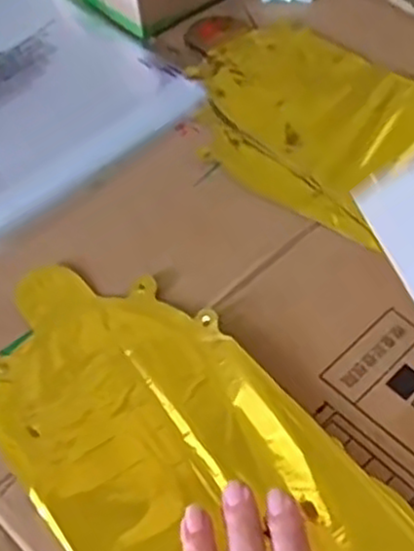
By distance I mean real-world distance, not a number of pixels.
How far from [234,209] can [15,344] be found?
0.160m

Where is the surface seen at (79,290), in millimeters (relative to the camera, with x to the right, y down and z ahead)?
(-75, 10, 449)

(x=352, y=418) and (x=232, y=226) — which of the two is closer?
(x=352, y=418)

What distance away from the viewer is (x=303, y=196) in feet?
1.589

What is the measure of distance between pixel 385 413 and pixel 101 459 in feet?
0.503

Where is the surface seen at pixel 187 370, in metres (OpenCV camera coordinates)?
(-0.011, 0.053, 0.406)

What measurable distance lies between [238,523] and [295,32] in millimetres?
402

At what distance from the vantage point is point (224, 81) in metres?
0.560

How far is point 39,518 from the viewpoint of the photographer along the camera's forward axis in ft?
1.196

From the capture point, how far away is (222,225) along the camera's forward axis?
0.479 metres

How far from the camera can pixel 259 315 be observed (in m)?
0.434

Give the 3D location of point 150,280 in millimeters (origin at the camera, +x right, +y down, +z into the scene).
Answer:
(-33, 4, 447)

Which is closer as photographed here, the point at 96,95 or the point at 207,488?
the point at 207,488

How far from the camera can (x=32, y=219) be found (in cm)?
48.9

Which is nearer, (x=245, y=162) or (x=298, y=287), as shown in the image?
(x=298, y=287)

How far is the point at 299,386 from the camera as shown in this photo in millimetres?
401

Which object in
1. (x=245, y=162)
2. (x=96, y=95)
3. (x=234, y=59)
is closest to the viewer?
(x=245, y=162)

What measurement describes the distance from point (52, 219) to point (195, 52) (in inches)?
7.49

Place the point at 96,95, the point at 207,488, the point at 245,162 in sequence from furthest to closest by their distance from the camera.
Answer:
1. the point at 96,95
2. the point at 245,162
3. the point at 207,488

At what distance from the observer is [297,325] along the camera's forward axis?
1.404 ft

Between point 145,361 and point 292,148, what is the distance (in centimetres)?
18.8

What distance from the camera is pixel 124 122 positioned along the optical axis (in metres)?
0.785

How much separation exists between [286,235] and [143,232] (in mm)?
90
